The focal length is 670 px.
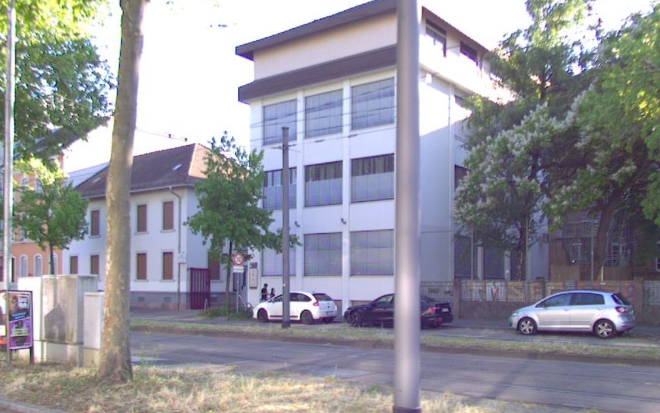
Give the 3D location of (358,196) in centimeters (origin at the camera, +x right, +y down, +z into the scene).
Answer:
(147, -50, 3485)

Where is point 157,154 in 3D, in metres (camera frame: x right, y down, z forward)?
(-15.36, -4.41, 59.91)

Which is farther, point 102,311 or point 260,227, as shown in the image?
point 260,227

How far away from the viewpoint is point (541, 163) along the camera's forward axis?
3005cm

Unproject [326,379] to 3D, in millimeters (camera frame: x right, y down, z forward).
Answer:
(-51, 2936, 11393)

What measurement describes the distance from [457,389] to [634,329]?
14.0m

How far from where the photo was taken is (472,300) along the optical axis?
30.4 m

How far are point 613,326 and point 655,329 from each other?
16.7 ft

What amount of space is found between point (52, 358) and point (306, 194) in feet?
87.2

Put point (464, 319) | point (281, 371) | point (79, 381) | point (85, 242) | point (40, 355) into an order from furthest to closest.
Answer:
point (85, 242) → point (464, 319) → point (281, 371) → point (40, 355) → point (79, 381)

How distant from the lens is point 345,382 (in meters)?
10.7

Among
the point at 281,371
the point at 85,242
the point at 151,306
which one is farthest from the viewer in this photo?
the point at 85,242

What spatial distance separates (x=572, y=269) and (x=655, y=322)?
14.1 m

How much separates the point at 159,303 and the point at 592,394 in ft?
123

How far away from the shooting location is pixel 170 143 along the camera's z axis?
201 feet

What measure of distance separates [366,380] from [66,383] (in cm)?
509

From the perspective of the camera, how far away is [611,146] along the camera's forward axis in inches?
982

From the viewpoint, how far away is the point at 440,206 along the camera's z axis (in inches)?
1381

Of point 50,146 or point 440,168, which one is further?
point 440,168

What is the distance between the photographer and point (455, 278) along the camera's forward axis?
3588 cm

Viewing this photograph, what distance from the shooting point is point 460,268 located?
3137cm

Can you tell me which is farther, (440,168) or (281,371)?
(440,168)

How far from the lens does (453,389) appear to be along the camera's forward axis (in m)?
10.2
